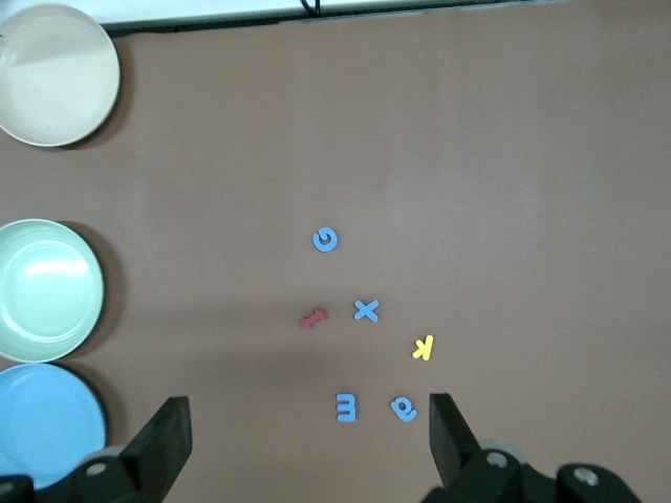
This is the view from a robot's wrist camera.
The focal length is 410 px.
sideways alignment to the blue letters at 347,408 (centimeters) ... 3 to the right
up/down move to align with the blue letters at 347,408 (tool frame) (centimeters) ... 19 down
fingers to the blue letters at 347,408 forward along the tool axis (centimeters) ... 36
